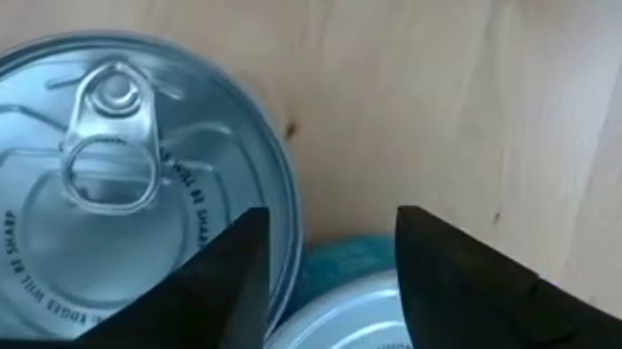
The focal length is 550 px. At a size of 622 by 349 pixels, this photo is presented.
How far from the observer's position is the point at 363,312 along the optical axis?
0.421ft

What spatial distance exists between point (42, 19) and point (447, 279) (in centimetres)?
11.3

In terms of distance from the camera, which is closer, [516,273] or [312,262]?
[516,273]

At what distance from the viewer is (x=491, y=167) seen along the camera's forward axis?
6.55 inches

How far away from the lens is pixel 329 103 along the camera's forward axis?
0.151 m

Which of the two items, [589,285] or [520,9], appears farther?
[589,285]

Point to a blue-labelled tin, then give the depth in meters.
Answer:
(356,339), 0.129 meters

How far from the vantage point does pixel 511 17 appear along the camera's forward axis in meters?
0.160

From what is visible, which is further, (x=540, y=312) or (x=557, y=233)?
(x=557, y=233)

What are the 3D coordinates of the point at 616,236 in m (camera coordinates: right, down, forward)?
(0.095, 0.019, 0.180)

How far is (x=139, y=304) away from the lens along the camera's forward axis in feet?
0.213

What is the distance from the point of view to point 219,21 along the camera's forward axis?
0.140m

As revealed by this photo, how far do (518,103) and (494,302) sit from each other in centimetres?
11.0

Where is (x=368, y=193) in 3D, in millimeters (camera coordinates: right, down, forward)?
(16, 5, 158)

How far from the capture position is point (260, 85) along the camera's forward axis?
0.145 m

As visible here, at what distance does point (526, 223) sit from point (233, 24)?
0.106 metres

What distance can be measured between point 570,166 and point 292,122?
0.088 meters

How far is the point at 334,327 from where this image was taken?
0.418 ft
